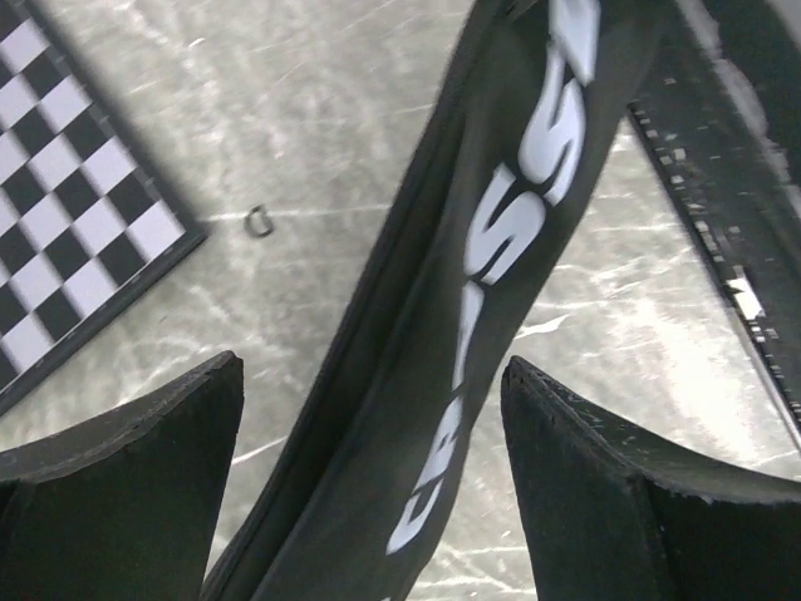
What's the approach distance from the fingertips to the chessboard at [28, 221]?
Around 253 mm.
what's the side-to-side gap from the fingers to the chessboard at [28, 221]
Left 303 mm.
